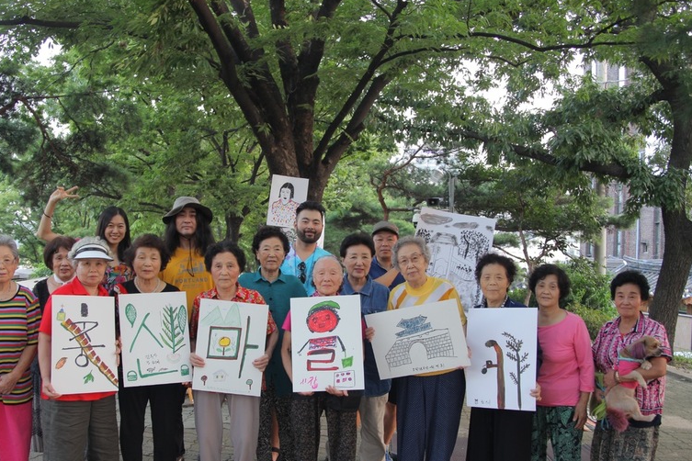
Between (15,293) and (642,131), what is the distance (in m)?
11.8

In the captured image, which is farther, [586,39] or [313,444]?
[586,39]

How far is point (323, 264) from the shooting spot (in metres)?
4.32

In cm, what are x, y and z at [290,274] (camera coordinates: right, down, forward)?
(-44, 35, 519)

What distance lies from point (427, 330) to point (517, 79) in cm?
729

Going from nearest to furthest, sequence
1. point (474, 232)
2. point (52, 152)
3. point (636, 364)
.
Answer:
point (636, 364), point (474, 232), point (52, 152)

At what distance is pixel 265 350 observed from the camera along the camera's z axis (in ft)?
14.4

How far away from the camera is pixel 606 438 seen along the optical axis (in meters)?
4.22

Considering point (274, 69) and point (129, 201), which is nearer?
point (274, 69)

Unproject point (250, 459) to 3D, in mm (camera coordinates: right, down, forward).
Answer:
(-652, 1564, 4371)

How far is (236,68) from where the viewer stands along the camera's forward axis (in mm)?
7049

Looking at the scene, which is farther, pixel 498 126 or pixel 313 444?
pixel 498 126

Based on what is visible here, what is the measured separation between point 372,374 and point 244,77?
3915 millimetres

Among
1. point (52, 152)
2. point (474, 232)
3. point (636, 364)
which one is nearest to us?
point (636, 364)

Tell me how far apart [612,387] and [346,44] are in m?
4.48

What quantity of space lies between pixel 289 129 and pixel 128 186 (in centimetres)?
648

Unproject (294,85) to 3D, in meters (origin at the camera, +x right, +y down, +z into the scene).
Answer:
(-0.63, -1.76, 8.00)

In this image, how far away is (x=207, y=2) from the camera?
6.47 m

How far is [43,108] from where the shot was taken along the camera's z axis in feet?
38.7

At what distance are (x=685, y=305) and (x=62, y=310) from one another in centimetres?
2491

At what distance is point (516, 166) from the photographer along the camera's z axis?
13191mm

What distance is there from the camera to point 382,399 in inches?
179

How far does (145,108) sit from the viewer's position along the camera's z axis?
543 inches
